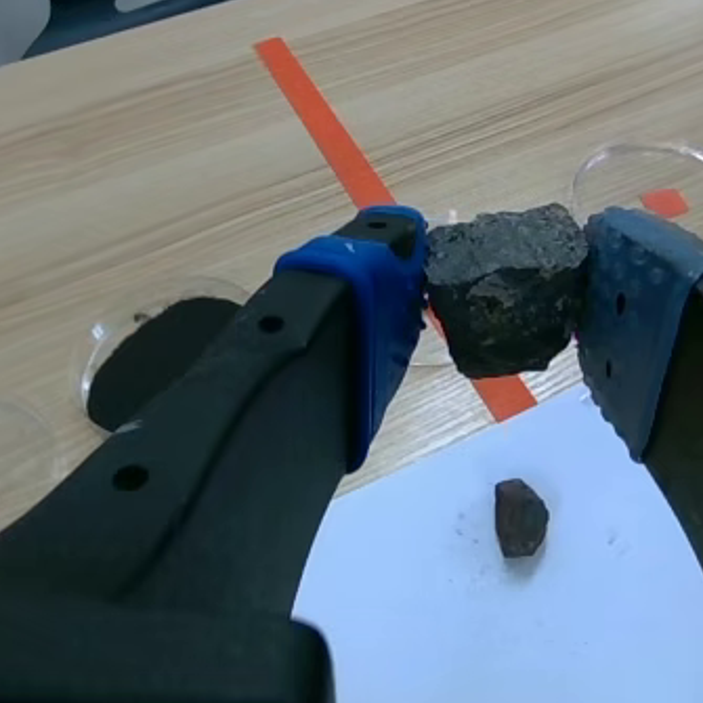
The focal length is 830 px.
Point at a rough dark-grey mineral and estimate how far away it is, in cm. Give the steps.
Location: (502, 269)
Endpoints: (499, 212), (521, 370)
Apparent size = √((521 - 499)² + (370 - 212)²) = 160 px
True size ≈ 2.7 cm
Depth = focal length × true size / apparent size = 830 × 2.7 / 160 = 14.0 cm
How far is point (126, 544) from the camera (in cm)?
6.8
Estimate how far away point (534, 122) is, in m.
0.481
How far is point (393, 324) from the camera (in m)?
0.129
